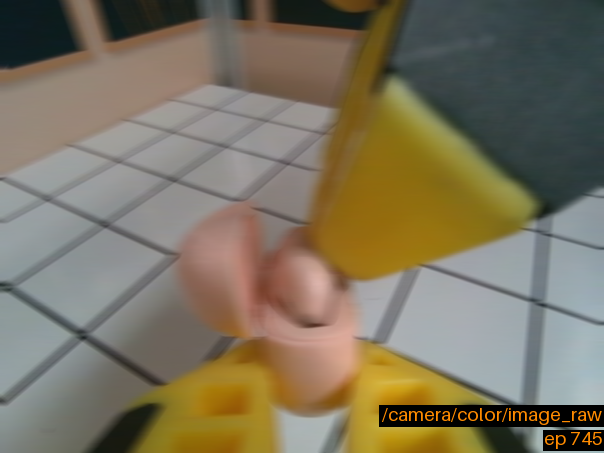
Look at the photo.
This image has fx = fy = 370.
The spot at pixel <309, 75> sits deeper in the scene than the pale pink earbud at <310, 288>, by 24.0 inches.
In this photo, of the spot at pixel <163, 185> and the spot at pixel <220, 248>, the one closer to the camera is the spot at pixel <220, 248>.
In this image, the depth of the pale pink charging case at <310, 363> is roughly 2.7 inches.
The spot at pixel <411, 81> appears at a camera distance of 2.1 inches.
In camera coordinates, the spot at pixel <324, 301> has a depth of 2.9 inches.
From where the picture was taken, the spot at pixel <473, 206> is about 2.3 inches away.
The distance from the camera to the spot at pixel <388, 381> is 2.8 inches.
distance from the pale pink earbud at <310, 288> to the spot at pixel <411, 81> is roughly 1.6 inches
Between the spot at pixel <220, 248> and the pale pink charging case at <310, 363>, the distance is 1.1 inches.
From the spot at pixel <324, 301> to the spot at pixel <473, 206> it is 1.3 inches.
